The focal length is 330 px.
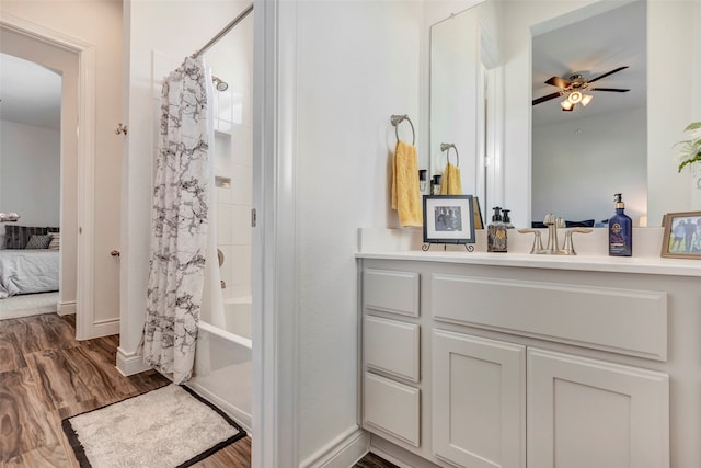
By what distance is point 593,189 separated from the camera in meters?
1.30

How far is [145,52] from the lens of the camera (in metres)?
2.05

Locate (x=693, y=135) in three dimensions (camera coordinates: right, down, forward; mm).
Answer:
(1180, -339, 1118)

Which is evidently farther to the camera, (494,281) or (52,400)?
(52,400)

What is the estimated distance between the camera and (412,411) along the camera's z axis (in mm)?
1155

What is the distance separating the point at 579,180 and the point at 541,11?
0.78 m

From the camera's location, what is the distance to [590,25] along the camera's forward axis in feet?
4.34

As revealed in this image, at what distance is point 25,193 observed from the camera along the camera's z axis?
5.52m

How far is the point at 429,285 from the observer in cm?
114

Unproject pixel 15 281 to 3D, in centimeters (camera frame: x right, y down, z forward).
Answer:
(-420, 59, 408)

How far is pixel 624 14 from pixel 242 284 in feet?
8.00

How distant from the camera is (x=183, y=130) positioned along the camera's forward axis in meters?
1.80

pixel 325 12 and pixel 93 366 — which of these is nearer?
pixel 325 12

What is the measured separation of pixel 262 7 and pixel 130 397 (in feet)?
6.28

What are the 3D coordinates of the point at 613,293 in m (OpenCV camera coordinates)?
(0.67, 0.15, 0.82)

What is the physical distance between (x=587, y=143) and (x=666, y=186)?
302mm

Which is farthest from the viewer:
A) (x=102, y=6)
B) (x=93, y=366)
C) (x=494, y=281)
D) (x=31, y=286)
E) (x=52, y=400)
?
(x=31, y=286)

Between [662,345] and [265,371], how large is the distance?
1049mm

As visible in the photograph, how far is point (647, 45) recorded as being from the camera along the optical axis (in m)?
1.22

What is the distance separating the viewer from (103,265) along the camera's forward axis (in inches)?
106

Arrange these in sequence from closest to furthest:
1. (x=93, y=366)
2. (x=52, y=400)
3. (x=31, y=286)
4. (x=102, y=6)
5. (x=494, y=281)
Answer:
(x=494, y=281)
(x=52, y=400)
(x=93, y=366)
(x=102, y=6)
(x=31, y=286)

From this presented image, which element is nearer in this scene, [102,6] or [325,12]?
[325,12]

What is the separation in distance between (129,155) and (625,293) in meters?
2.46
